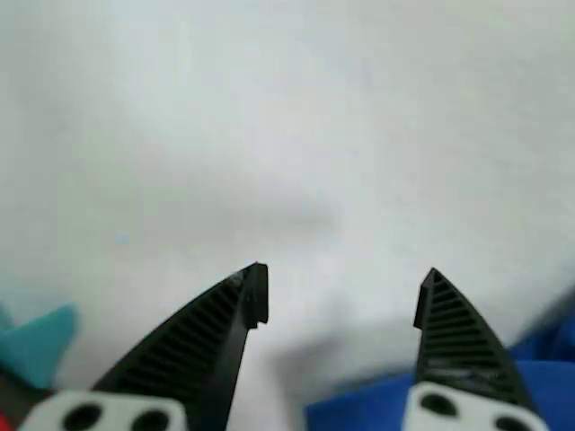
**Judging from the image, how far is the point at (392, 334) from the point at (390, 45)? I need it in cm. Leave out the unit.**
11

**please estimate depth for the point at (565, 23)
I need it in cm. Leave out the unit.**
14

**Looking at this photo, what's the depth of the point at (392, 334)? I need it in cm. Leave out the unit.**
17

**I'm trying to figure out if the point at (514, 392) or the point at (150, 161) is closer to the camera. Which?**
point at (514, 392)

